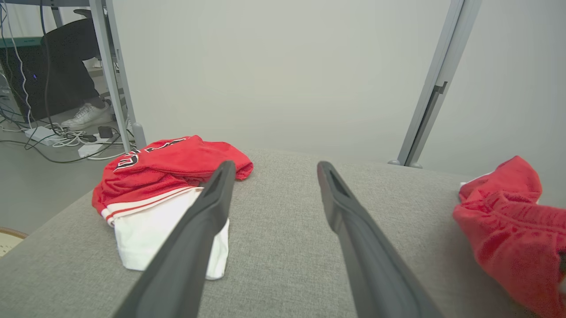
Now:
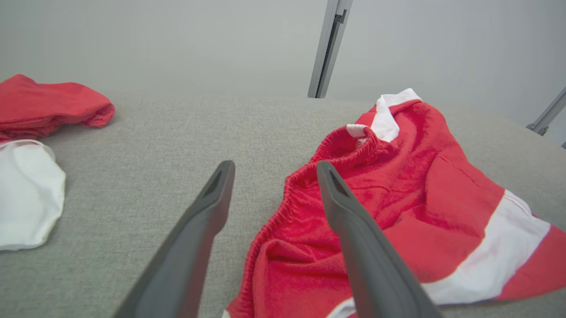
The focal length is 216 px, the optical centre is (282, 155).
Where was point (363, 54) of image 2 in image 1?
[461, 123]
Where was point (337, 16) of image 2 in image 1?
[436, 87]
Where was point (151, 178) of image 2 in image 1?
[288, 234]
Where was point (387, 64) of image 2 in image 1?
[488, 135]
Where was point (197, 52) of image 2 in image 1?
[298, 114]
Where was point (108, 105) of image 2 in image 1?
[250, 163]
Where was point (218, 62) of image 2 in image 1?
[314, 123]
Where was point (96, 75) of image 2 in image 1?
[216, 125]
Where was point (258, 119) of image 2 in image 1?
[366, 188]
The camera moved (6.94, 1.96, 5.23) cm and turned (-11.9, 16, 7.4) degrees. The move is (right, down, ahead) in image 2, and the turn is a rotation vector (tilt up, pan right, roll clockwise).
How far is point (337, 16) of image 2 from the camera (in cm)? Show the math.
Same point in image 1: (436, 87)
Lens distortion: small
Without the rotation = (436, 87) rotated by (11.9, -16, -7.4) degrees = (356, 32)
Shift in x = 356 - 337 = 19 px
Pixels from centre = 356 - 282 = 74 px
Depth = (focal length * move right - pixels from centre * move ahead) / shift = (216 * 6.94 - 74 * 5.23) / 19 = (1499.04 - 387.02) / 19 = 1112.02 / 19 = 58.5 cm
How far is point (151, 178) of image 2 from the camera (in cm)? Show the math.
Same point in image 1: (288, 234)
Lens distortion: small
Without the rotation = (288, 234) rotated by (11.9, -16, -7.4) degrees = (235, 190)
Shift in x = 235 - 151 = 84 px
Pixels from centre = 235 - 282 = -47 px
Depth = (focal length * move right - pixels from centre * move ahead) / shift = (216 * 6.94 - (-47) * 5.23) / 84 = (1499.04 - (-245.81)) / 84 = 1744.85 / 84 = 20.8 cm
